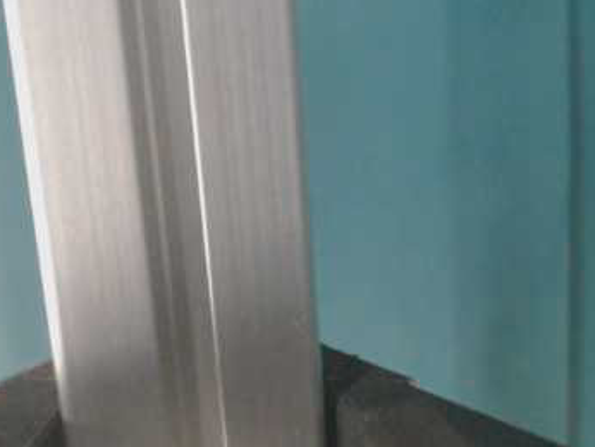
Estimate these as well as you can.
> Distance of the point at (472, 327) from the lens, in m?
Approx. 0.528 m
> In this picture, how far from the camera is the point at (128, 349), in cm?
Approx. 11.6 cm
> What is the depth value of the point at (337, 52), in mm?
Approx. 499 mm
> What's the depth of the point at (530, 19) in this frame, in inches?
Approx. 19.8 in
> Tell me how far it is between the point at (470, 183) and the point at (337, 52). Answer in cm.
Approx. 8.4 cm
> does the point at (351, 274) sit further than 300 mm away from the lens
Yes
